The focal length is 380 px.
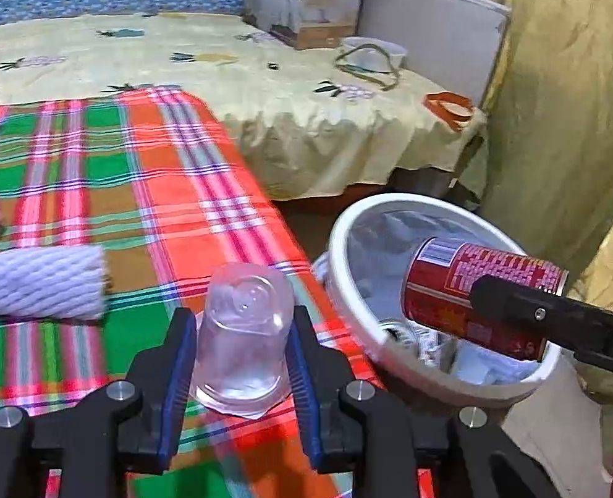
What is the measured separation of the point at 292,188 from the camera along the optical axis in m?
0.780

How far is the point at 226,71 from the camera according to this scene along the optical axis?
2.624 feet

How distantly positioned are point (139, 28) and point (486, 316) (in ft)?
4.378

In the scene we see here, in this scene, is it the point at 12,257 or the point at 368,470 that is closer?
the point at 368,470

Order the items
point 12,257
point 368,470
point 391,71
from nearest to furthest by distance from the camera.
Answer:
point 368,470 < point 12,257 < point 391,71

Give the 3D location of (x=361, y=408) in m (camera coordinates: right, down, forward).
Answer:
(0.013, 0.035, 0.078)

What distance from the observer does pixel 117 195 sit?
0.286m

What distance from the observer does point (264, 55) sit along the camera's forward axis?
1007 mm

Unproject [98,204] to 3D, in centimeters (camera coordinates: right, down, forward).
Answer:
(-16.6, -3.5, 27.3)

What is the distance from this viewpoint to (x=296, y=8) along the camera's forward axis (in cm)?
111.9

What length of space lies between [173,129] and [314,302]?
0.873 ft

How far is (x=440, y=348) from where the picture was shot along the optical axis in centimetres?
35.3

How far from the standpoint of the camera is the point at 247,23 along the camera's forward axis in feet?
4.429

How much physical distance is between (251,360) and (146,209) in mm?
211

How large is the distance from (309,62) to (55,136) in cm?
87.9

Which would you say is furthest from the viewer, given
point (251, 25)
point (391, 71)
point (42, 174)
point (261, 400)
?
point (251, 25)

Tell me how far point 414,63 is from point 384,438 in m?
1.378

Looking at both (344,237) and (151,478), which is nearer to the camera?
(151,478)

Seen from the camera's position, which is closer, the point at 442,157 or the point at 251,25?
the point at 442,157

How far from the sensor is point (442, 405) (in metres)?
0.237

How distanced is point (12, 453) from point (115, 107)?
1.467 ft

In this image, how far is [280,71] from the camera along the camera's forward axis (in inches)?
34.58

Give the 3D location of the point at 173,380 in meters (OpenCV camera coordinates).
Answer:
(-0.030, 0.032, 0.083)
